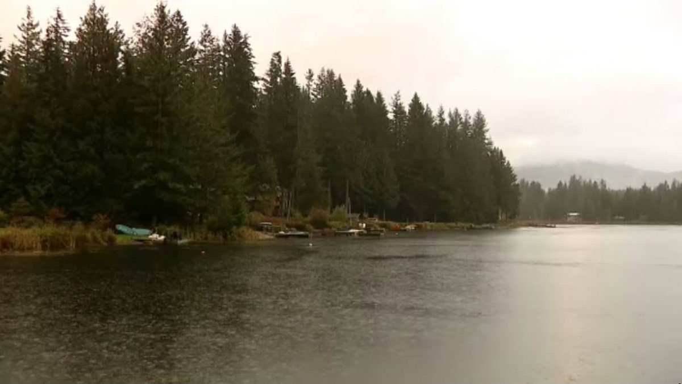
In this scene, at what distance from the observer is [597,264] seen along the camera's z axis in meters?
39.9

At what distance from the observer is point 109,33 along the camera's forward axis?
59.8 metres

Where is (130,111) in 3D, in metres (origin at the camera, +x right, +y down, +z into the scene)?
(-20.27, -7.71, 56.97)

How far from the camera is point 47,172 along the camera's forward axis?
5312 cm

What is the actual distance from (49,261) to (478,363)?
27410 mm

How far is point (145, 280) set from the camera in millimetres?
25969

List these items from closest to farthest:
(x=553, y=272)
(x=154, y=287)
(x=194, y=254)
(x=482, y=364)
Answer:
(x=482, y=364), (x=154, y=287), (x=553, y=272), (x=194, y=254)

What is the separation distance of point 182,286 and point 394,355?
13.4 metres

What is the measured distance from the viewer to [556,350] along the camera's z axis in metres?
14.3

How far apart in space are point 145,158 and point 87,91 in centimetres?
972

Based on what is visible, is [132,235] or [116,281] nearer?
[116,281]

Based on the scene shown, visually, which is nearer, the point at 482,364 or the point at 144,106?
the point at 482,364

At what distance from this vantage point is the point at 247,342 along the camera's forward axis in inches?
567

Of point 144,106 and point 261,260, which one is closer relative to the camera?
point 261,260

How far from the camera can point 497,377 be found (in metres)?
11.9

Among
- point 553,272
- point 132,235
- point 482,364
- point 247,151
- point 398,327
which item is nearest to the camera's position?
point 482,364

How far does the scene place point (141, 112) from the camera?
179 ft

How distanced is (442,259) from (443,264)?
4.09 meters

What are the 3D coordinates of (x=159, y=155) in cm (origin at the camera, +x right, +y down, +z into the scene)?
(-1641, -330, 5366)

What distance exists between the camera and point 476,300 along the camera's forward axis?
22.1 metres

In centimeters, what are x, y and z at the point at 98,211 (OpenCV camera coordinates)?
(-2207, 181, 5375)

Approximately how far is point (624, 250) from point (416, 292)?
40.4 meters

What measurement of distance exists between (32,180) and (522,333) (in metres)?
49.0
